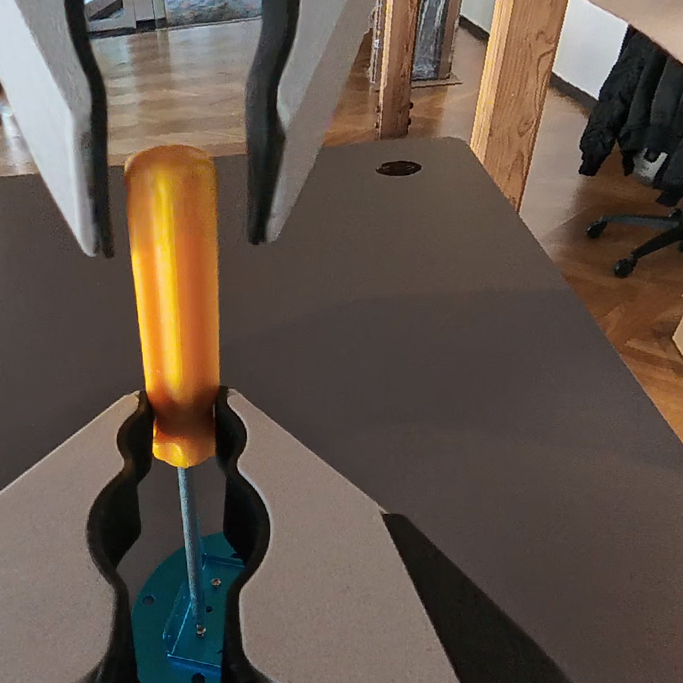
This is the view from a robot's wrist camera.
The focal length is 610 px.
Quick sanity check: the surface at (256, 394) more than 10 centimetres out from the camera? Yes.
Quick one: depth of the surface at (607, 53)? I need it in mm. 4898 millimetres.
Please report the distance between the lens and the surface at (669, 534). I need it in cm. Estimated at 23.7 centimetres.
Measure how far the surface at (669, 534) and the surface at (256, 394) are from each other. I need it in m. roughly 0.169 metres
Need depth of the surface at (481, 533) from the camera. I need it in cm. The surface at (481, 533) sits about 23.0 centimetres away.
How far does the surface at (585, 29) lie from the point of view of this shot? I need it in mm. Its depth is about 5134 millimetres.
